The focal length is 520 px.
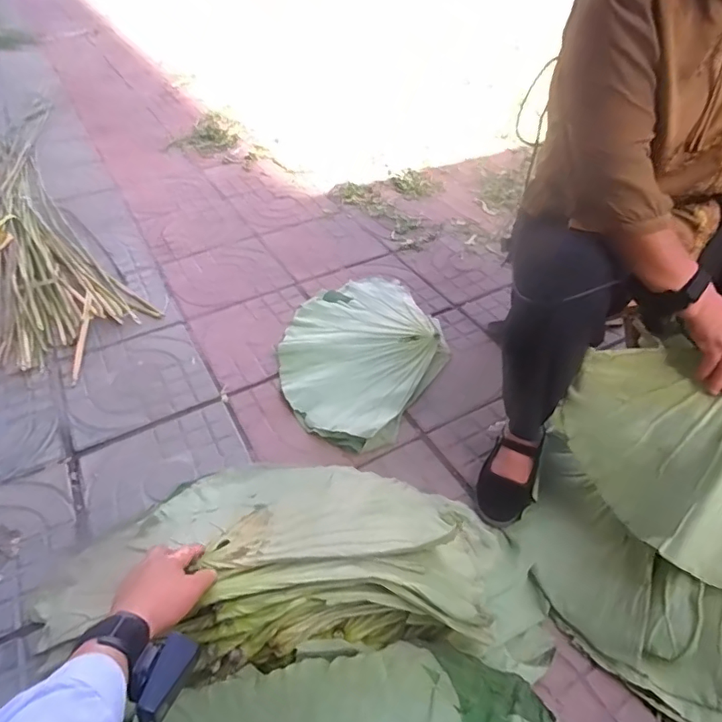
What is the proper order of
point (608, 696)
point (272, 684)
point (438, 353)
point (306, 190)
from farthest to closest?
point (306, 190)
point (438, 353)
point (608, 696)
point (272, 684)

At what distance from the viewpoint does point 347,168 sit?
2.011m

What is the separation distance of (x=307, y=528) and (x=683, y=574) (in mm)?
500

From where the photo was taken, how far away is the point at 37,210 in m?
1.774

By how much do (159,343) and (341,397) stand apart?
1.615ft

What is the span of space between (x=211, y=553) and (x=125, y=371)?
0.688m

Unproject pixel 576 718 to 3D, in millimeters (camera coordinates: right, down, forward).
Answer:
(282, 468, 678)

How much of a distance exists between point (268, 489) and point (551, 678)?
517 millimetres

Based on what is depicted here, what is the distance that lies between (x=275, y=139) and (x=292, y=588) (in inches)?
80.54

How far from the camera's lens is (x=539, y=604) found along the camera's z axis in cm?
77.8

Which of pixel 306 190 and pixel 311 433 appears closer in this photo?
pixel 311 433

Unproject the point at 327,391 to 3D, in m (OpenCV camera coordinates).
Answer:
(-0.072, 0.065, 1.097)

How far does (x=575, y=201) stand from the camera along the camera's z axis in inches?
30.25

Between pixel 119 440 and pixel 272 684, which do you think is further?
pixel 119 440

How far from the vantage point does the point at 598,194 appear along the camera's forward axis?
0.734 metres

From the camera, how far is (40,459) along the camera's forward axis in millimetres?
1018

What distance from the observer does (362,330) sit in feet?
4.015

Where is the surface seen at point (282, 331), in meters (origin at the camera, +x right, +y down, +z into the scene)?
(-0.189, -0.071, 1.256)

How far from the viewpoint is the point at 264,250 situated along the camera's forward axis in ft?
5.133

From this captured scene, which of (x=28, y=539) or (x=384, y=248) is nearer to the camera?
(x=28, y=539)

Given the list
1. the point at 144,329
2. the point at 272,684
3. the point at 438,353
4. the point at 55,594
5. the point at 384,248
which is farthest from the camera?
the point at 384,248

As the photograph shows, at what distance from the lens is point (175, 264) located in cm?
151.7

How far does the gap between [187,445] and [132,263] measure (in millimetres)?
746
